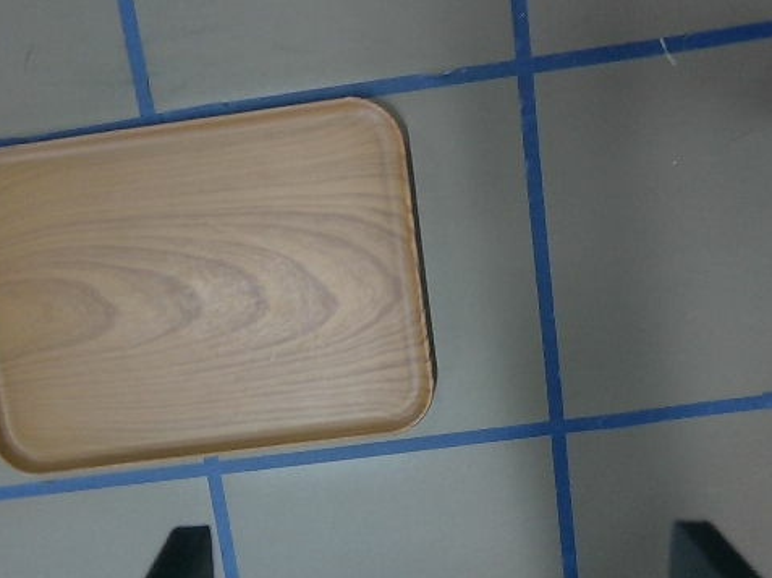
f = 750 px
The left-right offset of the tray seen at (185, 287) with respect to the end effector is 0.145 m to the left.
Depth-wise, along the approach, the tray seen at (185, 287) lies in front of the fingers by 0.345 m.
